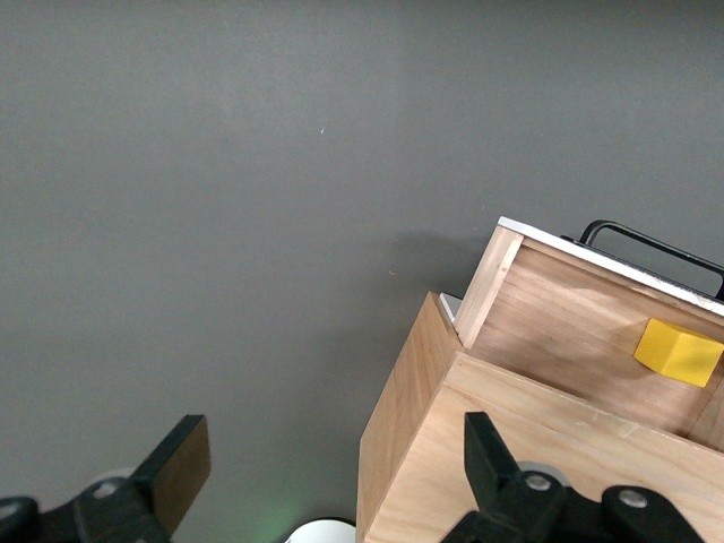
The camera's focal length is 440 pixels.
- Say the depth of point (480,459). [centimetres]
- It's roughly 12.8 cm from the lens.
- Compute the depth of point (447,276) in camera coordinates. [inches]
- Approximately 23.4 in.
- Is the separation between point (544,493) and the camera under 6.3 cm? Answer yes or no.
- No
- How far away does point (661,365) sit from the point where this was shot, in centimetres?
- Depth: 44.7 cm.
